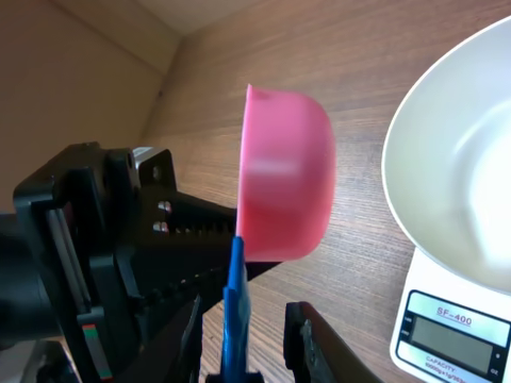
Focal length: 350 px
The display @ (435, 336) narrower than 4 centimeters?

yes

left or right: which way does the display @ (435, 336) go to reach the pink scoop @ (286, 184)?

left

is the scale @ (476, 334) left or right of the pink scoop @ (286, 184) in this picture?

right

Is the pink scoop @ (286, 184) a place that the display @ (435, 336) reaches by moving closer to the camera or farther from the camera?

closer

